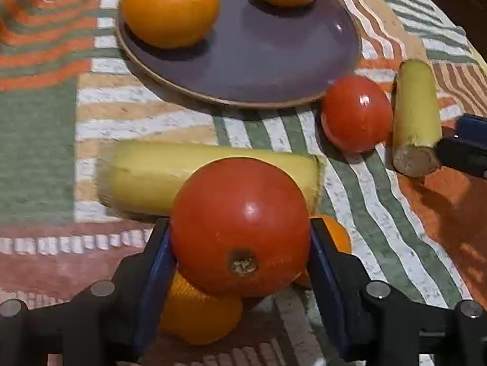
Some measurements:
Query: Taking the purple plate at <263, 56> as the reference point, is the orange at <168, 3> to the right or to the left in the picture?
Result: left
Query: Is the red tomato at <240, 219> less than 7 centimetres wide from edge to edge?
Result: Yes
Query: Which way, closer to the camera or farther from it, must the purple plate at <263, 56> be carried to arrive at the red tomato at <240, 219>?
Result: closer
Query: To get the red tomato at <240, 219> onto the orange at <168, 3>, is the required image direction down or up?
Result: up
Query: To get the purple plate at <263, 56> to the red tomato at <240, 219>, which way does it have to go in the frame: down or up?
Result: down
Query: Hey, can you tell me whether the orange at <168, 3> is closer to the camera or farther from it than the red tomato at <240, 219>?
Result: farther
